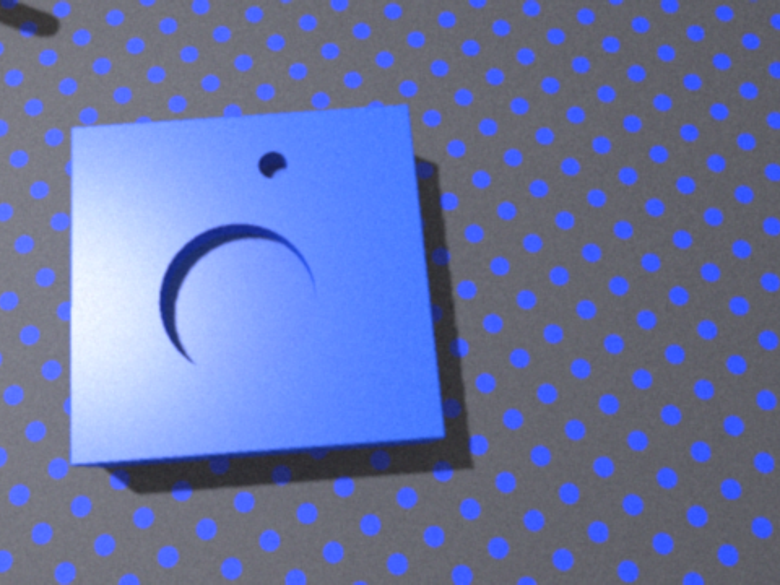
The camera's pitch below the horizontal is 75°.
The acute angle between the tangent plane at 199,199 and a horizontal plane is 0°.
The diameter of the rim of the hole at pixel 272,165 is 0.009 meters.
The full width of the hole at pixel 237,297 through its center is 0.048 meters.
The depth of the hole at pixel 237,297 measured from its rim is 0.010 meters.
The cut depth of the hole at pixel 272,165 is 0.010 meters.
